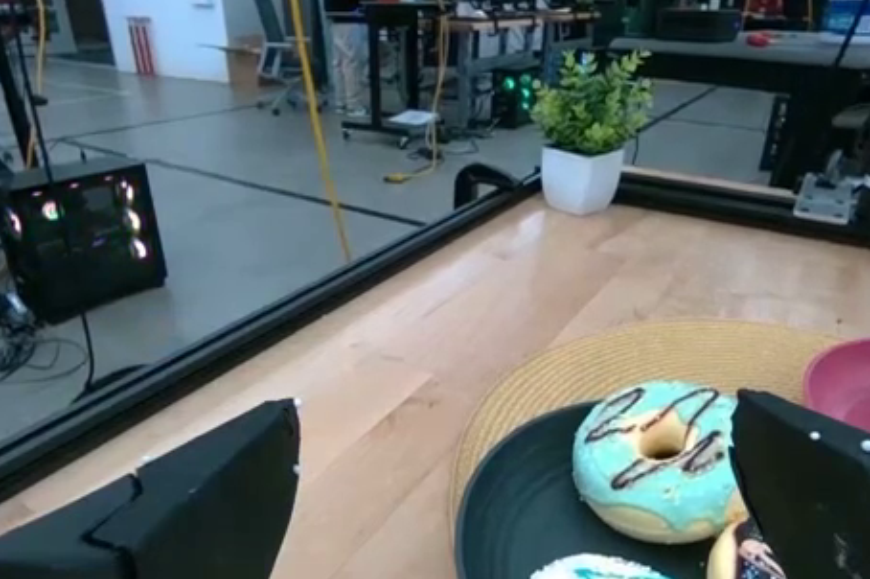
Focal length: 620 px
Aligning the claw with the black plate at (527, 524) in the gripper's own frame takes 2 cm to the right and 13 cm down.
The red round plate at (855, 365) lies to the gripper's right.
The distance separating the teal donut from the fingertips is 19 cm.
